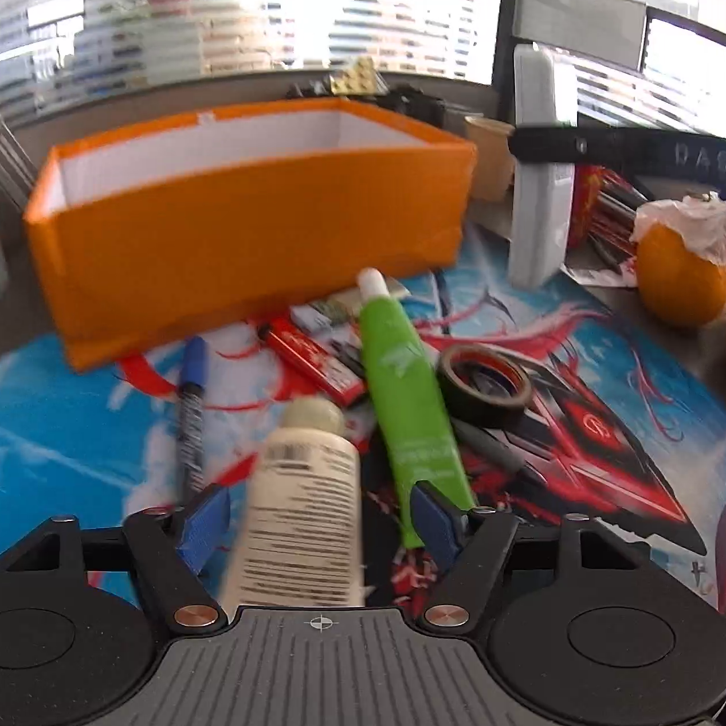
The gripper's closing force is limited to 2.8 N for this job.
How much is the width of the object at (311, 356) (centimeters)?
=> About 2.0 centimeters.
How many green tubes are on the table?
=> There is one green tube on the table.
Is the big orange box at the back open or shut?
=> open
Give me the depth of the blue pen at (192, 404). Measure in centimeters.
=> That's 20.4 centimeters.
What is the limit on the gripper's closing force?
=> The closing force is limited to 2.8 N.
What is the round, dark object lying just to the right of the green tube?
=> a roll of tape
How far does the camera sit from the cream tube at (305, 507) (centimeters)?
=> That's 12.9 centimeters.
